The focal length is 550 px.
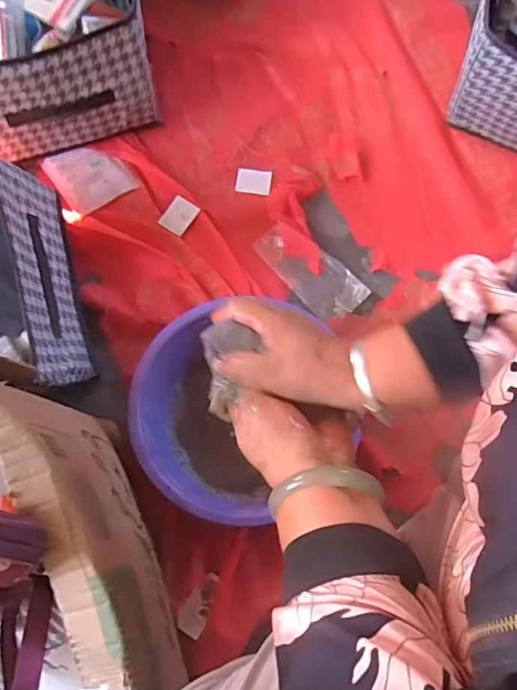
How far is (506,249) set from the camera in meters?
0.861

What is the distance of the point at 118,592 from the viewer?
1.480ft

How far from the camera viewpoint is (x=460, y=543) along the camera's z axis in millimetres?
296

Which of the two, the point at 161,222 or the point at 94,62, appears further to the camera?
the point at 161,222

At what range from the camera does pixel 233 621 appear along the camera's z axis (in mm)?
681

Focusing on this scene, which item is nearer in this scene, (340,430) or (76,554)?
(340,430)

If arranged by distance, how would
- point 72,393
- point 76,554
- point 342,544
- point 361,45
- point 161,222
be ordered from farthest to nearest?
1. point 361,45
2. point 161,222
3. point 72,393
4. point 76,554
5. point 342,544

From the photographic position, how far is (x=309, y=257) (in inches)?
34.59

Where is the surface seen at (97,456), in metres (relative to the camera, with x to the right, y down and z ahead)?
(-0.170, 0.124, 0.607)

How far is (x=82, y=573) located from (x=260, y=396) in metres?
0.207

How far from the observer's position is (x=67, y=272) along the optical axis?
0.832 m

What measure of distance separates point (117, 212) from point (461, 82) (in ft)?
1.899

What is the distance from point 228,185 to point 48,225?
0.941 feet

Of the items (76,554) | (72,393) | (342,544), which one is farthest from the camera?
(72,393)

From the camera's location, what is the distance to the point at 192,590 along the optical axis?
724 millimetres

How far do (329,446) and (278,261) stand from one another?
22.36 inches

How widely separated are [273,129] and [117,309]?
1.341ft

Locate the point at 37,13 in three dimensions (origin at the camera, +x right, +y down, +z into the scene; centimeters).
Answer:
(-29.9, -45.5, 84.2)

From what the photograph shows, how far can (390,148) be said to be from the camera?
94.5 centimetres

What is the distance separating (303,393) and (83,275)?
59.0 cm

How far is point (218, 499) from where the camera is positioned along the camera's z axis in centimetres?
70.9

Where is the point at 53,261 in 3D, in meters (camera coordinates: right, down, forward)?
(-0.277, -0.110, 0.808)
